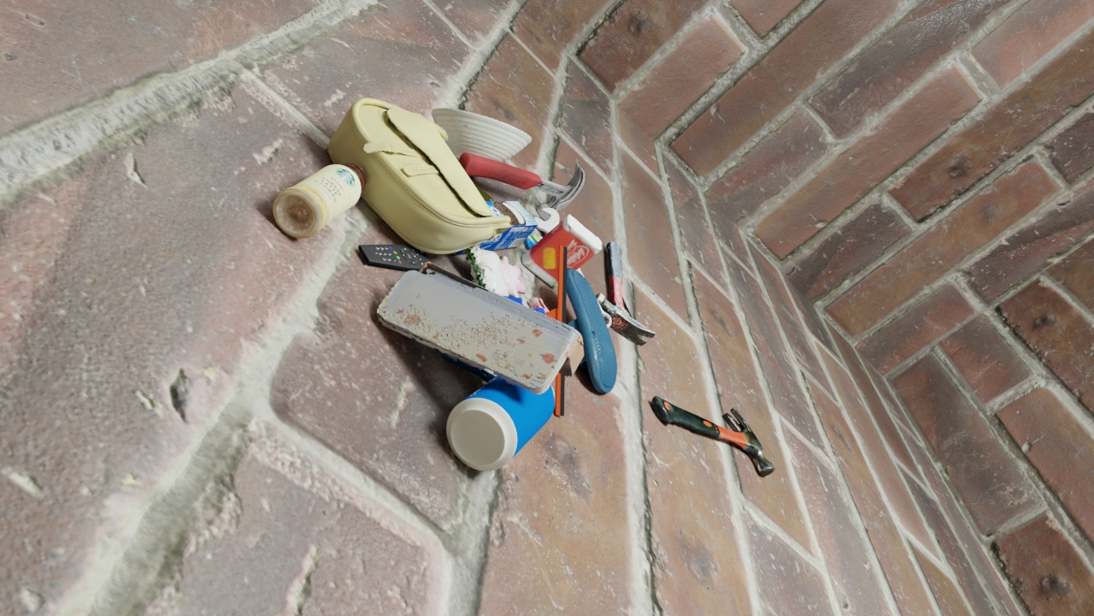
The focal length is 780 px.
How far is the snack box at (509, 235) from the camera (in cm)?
120.5
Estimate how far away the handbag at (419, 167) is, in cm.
104.2
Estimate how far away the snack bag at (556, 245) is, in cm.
128.1
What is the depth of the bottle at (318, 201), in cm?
90.9
